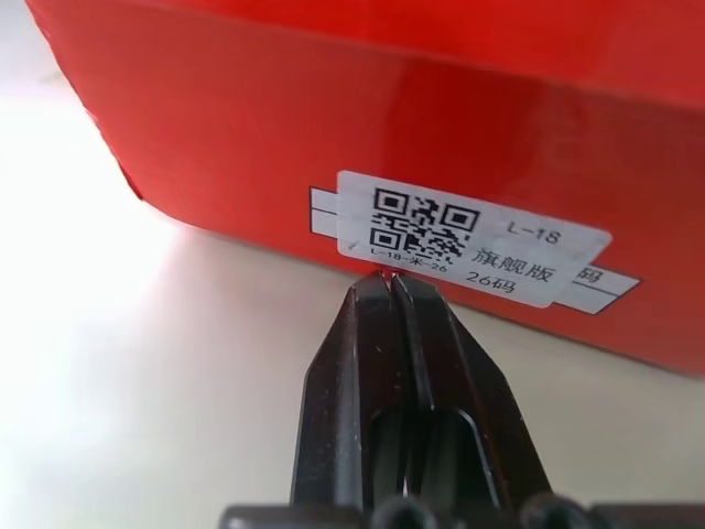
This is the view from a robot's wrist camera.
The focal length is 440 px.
[request] Is the white barcode label at (x=474, y=237) in excess of 170 mm from the lens? Answer in JSON.
[reply] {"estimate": false}
[request] How far from the camera would you say the spot at (x=325, y=356) is (mm)? Answer in JSON.
[reply] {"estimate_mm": 70}
[request] closer to camera: the spot at (x=356, y=261) or the spot at (x=546, y=261)? Answer in JSON.
[reply] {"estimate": "spot at (x=546, y=261)"}
